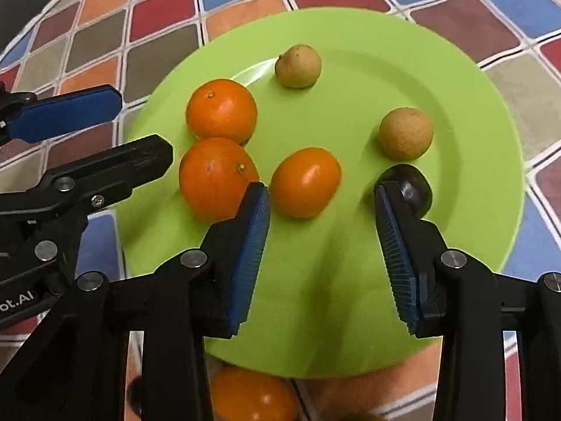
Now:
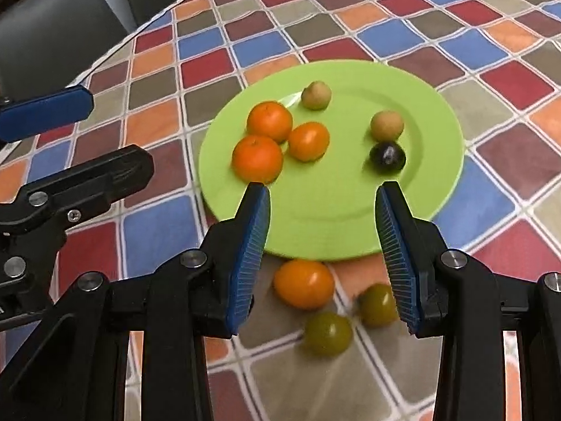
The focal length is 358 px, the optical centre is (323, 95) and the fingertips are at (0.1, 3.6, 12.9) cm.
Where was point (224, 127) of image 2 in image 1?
[166, 112]
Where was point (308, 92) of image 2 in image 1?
[285, 63]
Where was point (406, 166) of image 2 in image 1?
[436, 202]
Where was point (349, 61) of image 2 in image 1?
[356, 10]
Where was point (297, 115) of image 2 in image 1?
[266, 99]
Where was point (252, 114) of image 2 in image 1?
[193, 103]
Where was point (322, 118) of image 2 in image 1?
[308, 102]
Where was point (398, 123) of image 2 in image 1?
[424, 135]
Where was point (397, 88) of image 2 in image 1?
[423, 64]
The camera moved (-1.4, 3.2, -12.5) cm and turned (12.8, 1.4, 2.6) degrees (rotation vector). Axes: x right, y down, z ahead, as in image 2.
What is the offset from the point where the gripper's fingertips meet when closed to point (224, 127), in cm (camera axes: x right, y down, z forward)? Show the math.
Same point in image 1: (166, 112)
Lens distortion: small
Without the rotation = (166, 112) rotated by (-12.8, -1.4, -2.6) degrees = (152, 203)
Parallax in y = 203 - 127 = 76 px
Pixels from centre = 203 - 95 = 108 px
Depth = (focal length × move down - pixels from centre × move ahead) / parallax = (358 × 3.2 - 108 × (-12.5)) / 76 = (1145.6 - (-1350)) / 76 = 2495.6 / 76 = 32.8 cm
Right of the camera ≈ -9.3 cm
Down from the camera ≈ 3.0 cm
Offset = (right, down, depth) - fingertips = (-9.3, 3.0, 32.8) - (0.1, 3.6, 12.9) = (-9.4, -0.6, 19.9) cm
Between the fingers? no
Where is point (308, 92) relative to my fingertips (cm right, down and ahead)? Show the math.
Same point in image 1: (285, 63)
Lens distortion: small
Without the rotation = (285, 63) rotated by (-12.8, -1.4, -2.6) degrees = (276, 145)
Parallax in y = 145 - 92 = 53 px
Pixels from centre = 145 - 95 = 50 px
Depth = (focal length × move down - pixels from centre × move ahead) / parallax = (358 × 3.2 - 50 × (-12.5)) / 53 = (1145.6 - (-625)) / 53 = 1770.6 / 53 = 33.4 cm
Right of the camera = (x - centre x) × depth / focal length = (308 - 323) × 33.4 / 358 = -1.4 cm
Down from the camera = (y - centre y) × depth / focal length = (92 - 95) × 33.4 / 358 = -0.3 cm
Offset = (right, down, depth) - fingertips = (-1.4, -0.3, 33.4) - (0.1, 3.6, 12.9) = (-1.5, -3.9, 20.5) cm
Between the fingers? no
